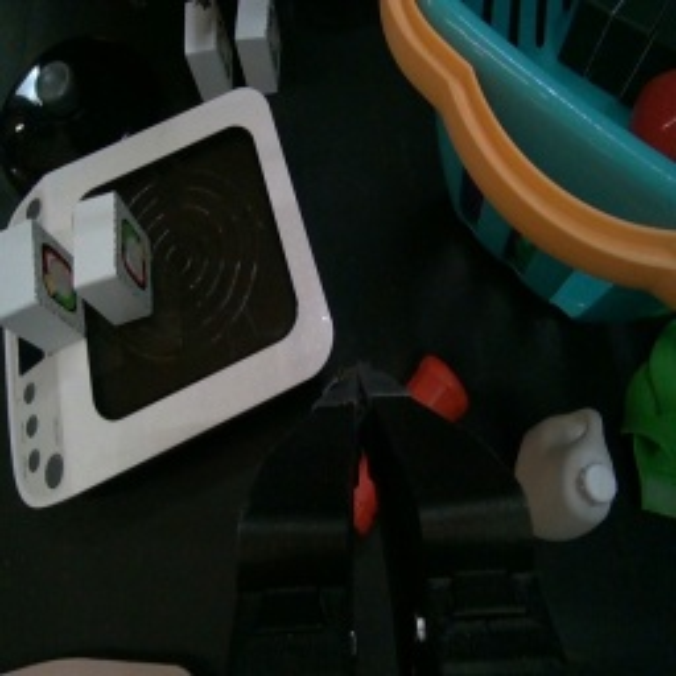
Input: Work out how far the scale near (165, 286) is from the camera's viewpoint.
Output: Looks like 24.9 cm.
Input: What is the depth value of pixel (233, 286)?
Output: Maybe 24.5 cm.
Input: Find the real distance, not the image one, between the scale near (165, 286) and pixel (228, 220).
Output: It comes to 4.9 cm.
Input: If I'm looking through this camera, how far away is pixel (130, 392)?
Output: Roughly 23.0 cm from the viewpoint.
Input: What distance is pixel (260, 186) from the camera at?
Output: Maybe 26.1 cm.
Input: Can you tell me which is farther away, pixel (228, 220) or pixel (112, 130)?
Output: The farther one is pixel (112, 130).
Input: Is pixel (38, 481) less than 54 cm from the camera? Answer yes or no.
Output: yes
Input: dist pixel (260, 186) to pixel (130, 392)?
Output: Looks like 12.0 cm.
